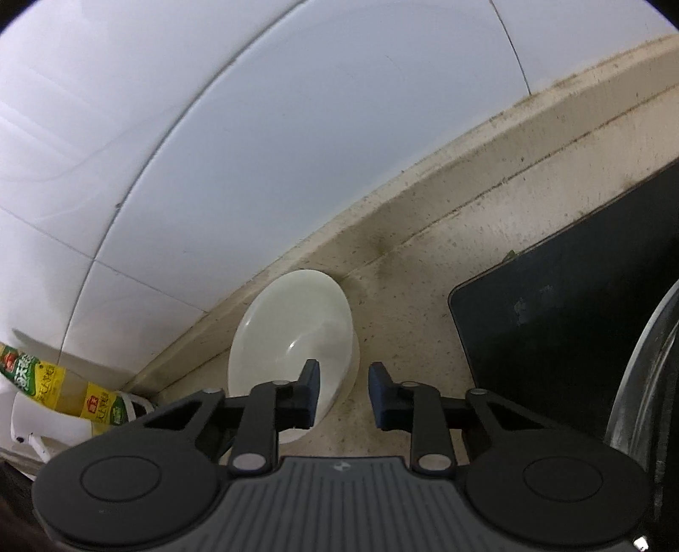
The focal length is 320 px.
Operator: Estimate how far from the lens pixel column 121, row 198 is. Tell me briefly.
Robot: Maybe 17.1 centimetres.
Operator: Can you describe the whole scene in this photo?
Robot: A black two-fingered gripper reaches over a beige, speckled counter where a white, rounded dish stands near a white tiled wall. On the right is a dark, glossy flat surface with part of a shiny metal object on it. On the left are a bottle with a yellow and green label and a white object beside it.
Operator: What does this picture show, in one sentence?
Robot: It shows a robot-style gripper above a kitchen-like counter, with a white dish in front of it and a tiled wall behind.
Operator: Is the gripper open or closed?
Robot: The gripper is open.
Operator: At what distance from the camera does the dark flat panel near column 551, row 330 appear? Use a full sentence.
Robot: The dark flat panel near column 551, row 330 sits about 14.0 centimetres away.
Operator: Depth reading at pixel column 139, row 426? Tell me briefly.
Robot: About 6.5 centimetres.
